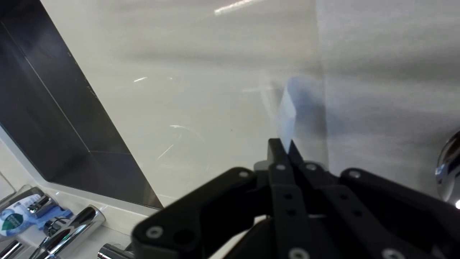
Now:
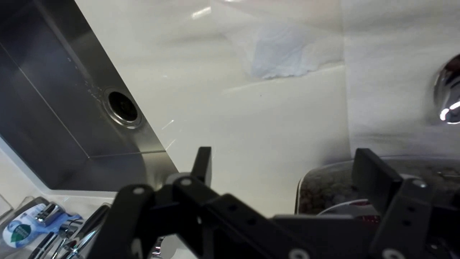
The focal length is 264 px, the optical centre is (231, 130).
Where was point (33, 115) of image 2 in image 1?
[37, 105]
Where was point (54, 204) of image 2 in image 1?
[47, 196]
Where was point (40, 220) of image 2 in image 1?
[32, 211]
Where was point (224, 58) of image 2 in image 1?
[189, 84]
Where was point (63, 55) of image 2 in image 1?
[64, 49]
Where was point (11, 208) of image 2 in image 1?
[14, 191]
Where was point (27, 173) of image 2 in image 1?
[24, 163]
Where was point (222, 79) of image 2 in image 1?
[189, 107]
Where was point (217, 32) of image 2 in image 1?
[180, 54]
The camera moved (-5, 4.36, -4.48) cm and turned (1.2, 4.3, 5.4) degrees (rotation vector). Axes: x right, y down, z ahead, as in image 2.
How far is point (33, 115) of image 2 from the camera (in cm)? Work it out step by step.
Match in image 1: (37, 105)
Lens distortion: small
Without the rotation = (37, 105) rotated by (-1.2, -4.3, -5.4) degrees = (4, 130)
Disparity in x = 4 - 33 = -29 px
Pixels from centre = 4 - 231 = -227 px
Depth = (focal length * move right - pixels from centre * move ahead) / disparity = (264 * (-5) - (-227) * (-4.48)) / (-29) = (-1320 - 1016.96) / (-29) = -2336.96 / (-29) = 80.6 cm
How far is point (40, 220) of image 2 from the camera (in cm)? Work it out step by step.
Match in image 1: (32, 211)
Lens distortion: small
Without the rotation = (32, 211) rotated by (-1.2, -4.3, -5.4) degrees = (7, 243)
Disparity in x = 7 - 40 = -33 px
Pixels from centre = 7 - 231 = -224 px
Depth = (focal length * move right - pixels from centre * move ahead) / disparity = (264 * (-5) - (-224) * (-4.48)) / (-33) = (-1320 - 1003.52) / (-33) = -2323.52 / (-33) = 70.4 cm
